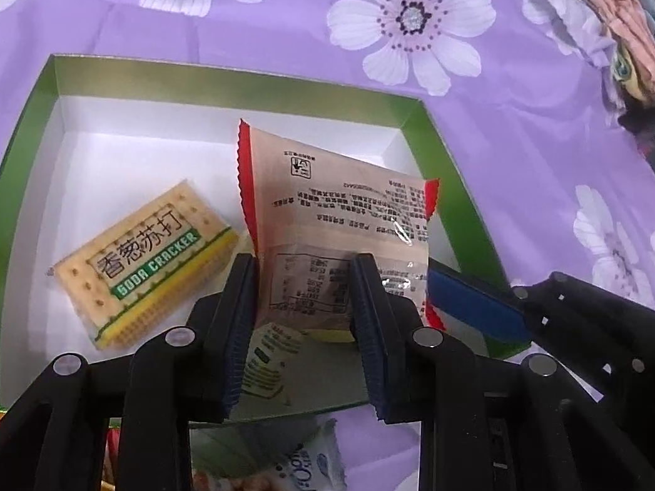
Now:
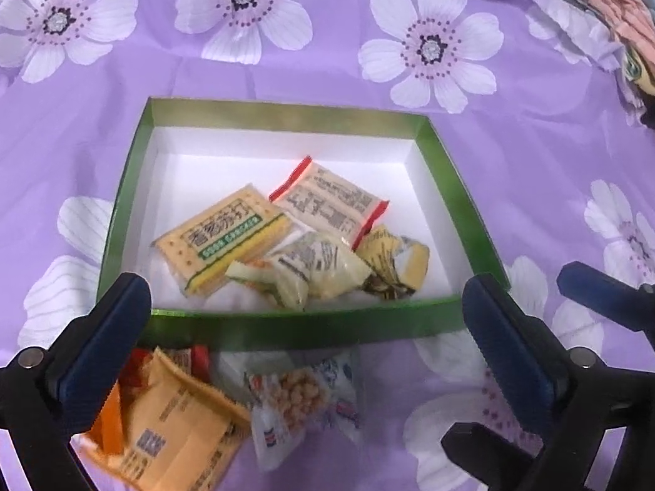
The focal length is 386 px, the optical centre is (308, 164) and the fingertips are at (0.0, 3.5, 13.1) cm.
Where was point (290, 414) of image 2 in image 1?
out of view
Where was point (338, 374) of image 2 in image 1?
[312, 472]
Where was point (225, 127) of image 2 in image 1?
[154, 99]
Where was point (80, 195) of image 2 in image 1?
out of view
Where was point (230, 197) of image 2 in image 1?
[157, 200]
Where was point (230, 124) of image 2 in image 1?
[160, 95]
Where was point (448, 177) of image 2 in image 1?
[446, 183]
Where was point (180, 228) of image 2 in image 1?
[87, 248]
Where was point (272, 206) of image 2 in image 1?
[214, 216]
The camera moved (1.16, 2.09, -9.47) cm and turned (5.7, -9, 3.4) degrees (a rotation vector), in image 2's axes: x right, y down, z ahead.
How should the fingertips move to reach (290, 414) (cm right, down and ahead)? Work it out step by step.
In image 1: out of view, so can't triangulate
Estimated depth ≈ 18.1 cm
Right of the camera ≈ -1.0 cm
Down from the camera ≈ 13.8 cm
From the fingertips = (right, down, depth) − fingertips = (-1.0, 13.8, 18.1) − (0.0, 3.5, 13.1) = (-1.0, 10.3, 5.0) cm
If I closed now, would that point be between the fingertips? no
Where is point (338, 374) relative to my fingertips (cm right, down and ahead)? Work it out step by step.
In image 1: (312, 472)
Lens distortion: too large to triangulate
Estimated depth ≈ 21.0 cm
Right of the camera ≈ 1.9 cm
Down from the camera ≈ 12.8 cm
From the fingertips = (right, down, depth) − fingertips = (1.9, 12.8, 21.0) − (0.0, 3.5, 13.1) = (1.9, 9.3, 7.9) cm
If I closed now, would that point be between the fingertips? no
